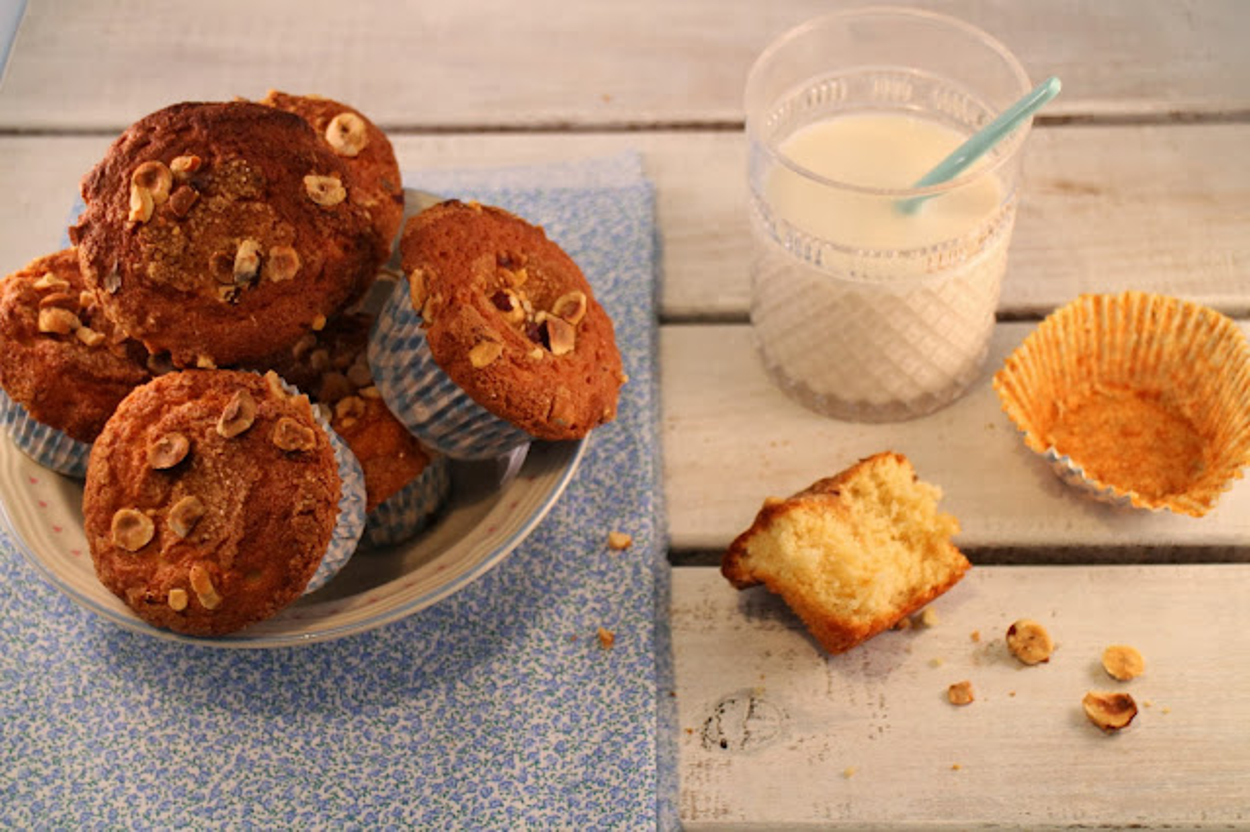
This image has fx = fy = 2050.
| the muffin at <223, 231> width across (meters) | 0.073 |
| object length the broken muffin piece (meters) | 0.058 |
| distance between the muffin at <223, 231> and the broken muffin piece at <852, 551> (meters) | 0.168 |
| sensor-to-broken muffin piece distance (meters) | 0.500 |
